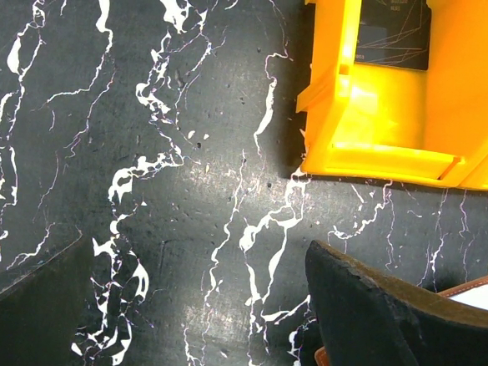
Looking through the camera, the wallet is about 28.2 cm away.
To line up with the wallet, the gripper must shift right.
